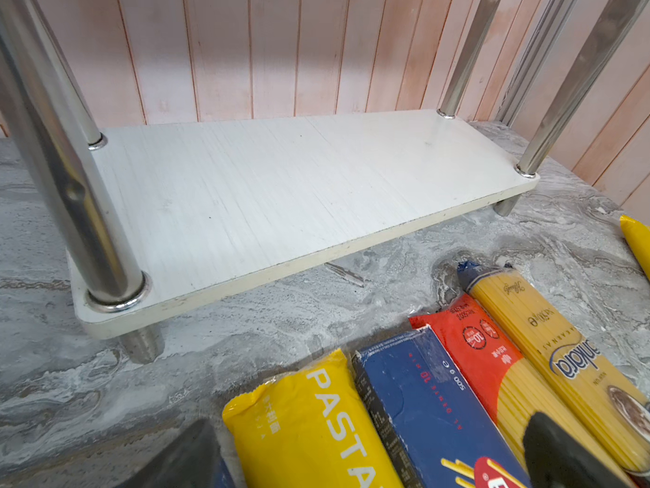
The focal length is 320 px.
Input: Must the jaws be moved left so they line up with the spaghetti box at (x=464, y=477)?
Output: No
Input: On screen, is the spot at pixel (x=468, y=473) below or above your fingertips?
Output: Below
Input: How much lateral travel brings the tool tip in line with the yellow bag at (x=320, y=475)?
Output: Left by 2.7 cm
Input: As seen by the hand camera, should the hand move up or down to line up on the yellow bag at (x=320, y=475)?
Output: Down
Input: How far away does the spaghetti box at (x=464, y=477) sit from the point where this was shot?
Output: 18.5 cm
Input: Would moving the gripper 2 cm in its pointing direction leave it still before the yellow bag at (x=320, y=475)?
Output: Yes
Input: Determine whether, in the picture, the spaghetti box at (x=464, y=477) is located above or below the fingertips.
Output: Below
